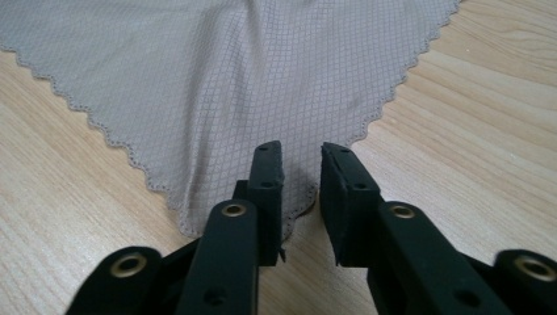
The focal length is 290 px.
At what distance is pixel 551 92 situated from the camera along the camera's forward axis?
0.14m

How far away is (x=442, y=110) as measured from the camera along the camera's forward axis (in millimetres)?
133

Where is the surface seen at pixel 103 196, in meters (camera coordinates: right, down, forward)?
(-0.067, 0.015, 0.108)

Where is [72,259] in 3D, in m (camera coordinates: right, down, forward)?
(-0.071, 0.035, 0.098)

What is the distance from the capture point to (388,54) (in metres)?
0.15

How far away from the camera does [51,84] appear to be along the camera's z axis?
0.430ft

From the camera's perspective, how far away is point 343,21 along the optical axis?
0.16 m

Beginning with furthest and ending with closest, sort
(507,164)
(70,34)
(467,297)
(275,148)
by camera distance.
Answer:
(70,34) > (507,164) > (275,148) > (467,297)

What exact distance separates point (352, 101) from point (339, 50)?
3.3 centimetres

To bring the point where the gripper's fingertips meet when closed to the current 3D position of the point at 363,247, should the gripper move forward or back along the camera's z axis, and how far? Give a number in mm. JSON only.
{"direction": "back", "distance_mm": 39}

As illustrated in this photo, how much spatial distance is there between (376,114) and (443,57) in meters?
0.06

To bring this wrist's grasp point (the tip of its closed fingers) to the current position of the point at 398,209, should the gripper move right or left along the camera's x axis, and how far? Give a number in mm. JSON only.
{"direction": "right", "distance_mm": 20}

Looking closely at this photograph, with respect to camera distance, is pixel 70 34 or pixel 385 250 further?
pixel 70 34

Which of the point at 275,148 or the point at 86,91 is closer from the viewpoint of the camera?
the point at 275,148

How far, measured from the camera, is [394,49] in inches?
5.87

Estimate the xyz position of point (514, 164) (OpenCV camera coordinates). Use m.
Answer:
(0.101, 0.003, 0.121)

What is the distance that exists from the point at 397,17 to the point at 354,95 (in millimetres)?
65

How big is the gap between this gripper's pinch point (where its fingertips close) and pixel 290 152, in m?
0.01

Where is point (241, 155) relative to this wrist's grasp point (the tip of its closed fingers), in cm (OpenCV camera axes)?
(-2.4, -0.7, 0.6)

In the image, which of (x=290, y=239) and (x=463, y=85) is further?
(x=463, y=85)

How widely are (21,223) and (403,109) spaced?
161 millimetres

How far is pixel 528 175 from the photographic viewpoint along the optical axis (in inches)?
4.70

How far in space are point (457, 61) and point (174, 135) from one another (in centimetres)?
14.6

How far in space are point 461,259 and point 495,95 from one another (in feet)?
0.40

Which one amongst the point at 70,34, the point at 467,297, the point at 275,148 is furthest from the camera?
the point at 70,34

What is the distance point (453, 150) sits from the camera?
12.4 cm

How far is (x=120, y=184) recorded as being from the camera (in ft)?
0.36
